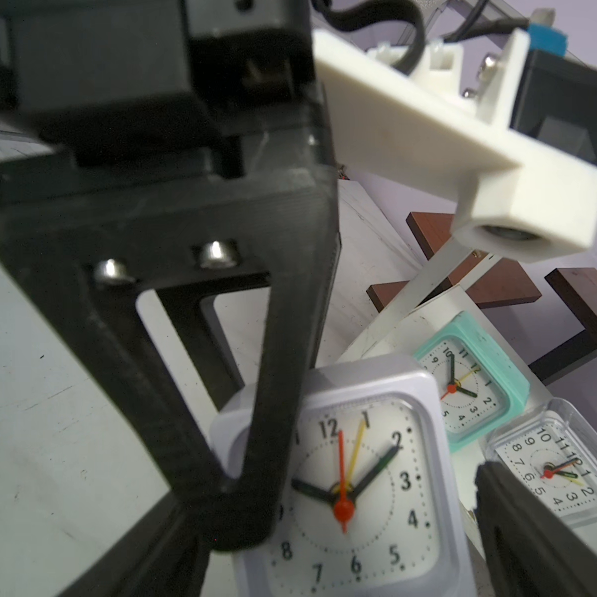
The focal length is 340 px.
Along where the gripper points, the separation between its tips and the clock at [480, 384] is 10cm.
To bring the tool in line with the clock at [480, 384], nudge it right.
